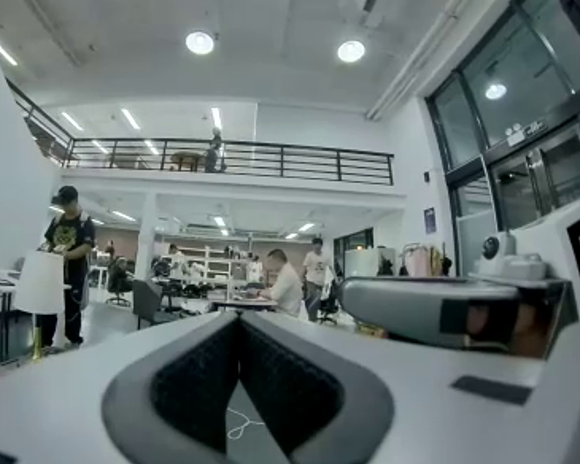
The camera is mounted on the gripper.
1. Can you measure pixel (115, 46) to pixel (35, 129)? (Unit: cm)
They're about 273 cm apart.
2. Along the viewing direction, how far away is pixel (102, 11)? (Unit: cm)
I'd say 268 cm.
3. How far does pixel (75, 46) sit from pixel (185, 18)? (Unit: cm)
About 299 cm, straight-line.
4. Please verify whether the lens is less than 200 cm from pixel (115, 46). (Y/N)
N.
